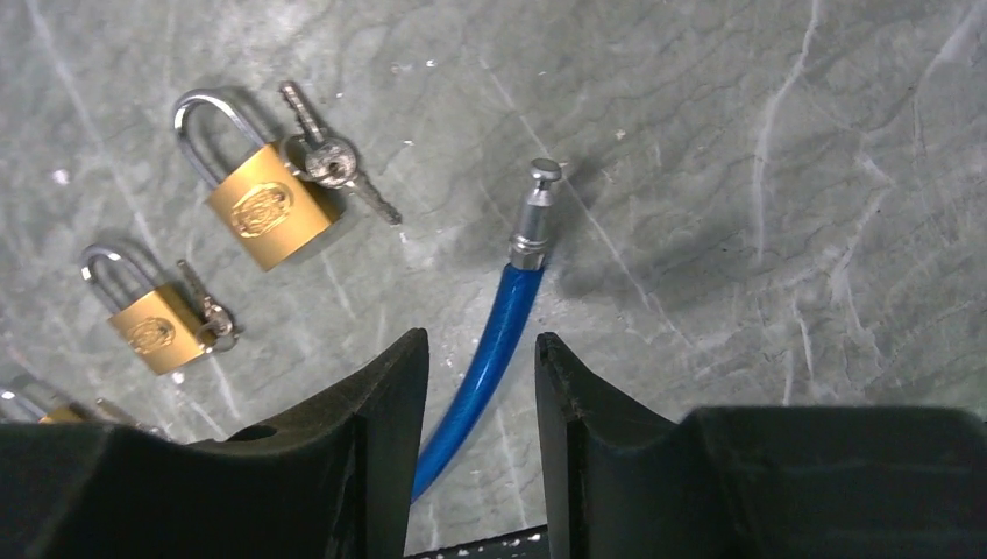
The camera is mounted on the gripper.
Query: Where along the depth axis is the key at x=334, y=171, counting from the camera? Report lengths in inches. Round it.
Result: approx. 6 in
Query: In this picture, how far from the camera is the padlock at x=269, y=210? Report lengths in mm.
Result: approx. 163 mm
